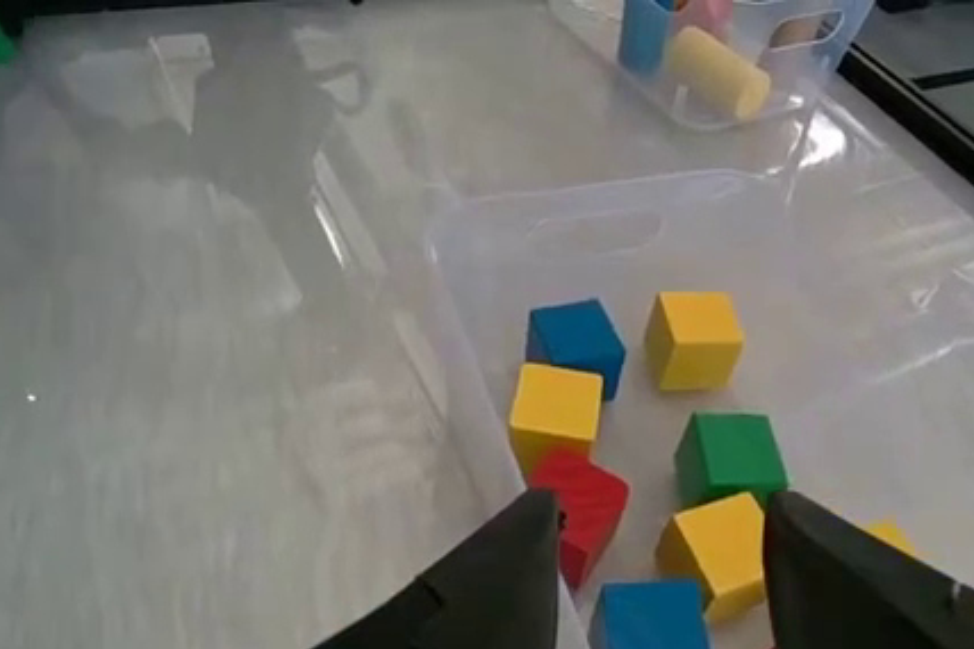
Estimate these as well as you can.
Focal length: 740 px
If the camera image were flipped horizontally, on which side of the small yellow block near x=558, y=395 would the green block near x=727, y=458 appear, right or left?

Left

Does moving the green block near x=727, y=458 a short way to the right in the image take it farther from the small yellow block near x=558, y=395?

Yes

